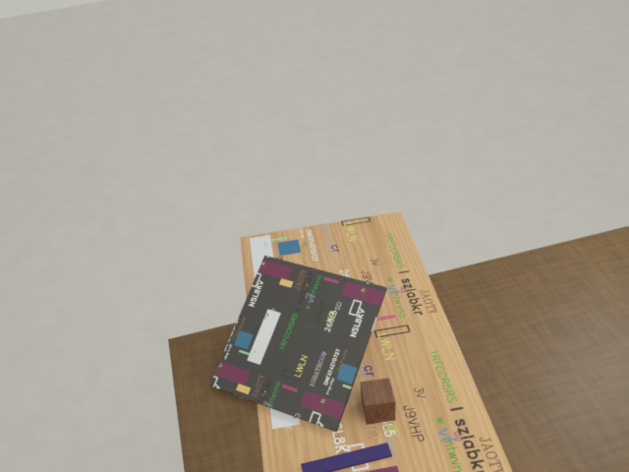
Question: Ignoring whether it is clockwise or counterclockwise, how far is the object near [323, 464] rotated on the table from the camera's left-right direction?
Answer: 13 deg

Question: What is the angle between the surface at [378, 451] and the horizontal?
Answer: 1 deg

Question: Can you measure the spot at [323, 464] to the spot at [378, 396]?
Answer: 80 mm

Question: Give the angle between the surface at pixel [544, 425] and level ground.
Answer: 0 deg

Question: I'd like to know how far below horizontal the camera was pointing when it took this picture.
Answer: 38 deg

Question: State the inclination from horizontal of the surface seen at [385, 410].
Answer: 90 deg

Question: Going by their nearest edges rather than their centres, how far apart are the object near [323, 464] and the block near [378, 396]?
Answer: 25 mm

